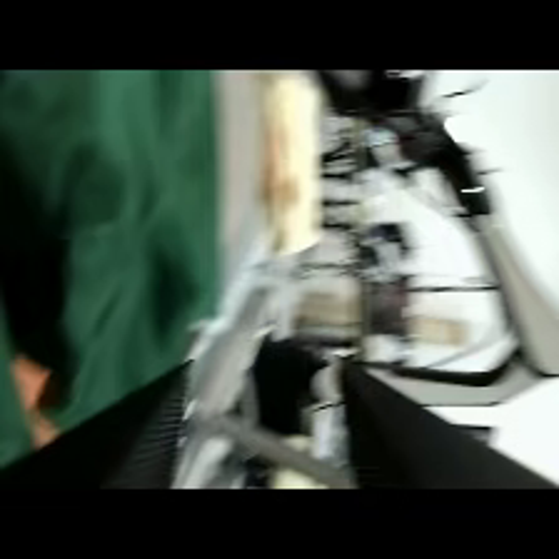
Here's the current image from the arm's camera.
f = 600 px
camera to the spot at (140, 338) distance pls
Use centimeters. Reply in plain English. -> Seen from the camera, the spot at (140, 338) lies at a depth of 50.9cm.
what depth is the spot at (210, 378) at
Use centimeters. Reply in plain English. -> Relative to the camera, the spot at (210, 378) sits at a depth of 70.8cm.
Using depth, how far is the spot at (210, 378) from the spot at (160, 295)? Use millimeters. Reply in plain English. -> As the crow flies, the spot at (210, 378) to the spot at (160, 295) is 196mm.
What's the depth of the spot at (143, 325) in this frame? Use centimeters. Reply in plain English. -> Seen from the camera, the spot at (143, 325) lies at a depth of 51.0cm.
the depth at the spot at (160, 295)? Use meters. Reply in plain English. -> The camera sees the spot at (160, 295) at a depth of 0.542m.
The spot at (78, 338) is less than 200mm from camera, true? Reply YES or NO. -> NO
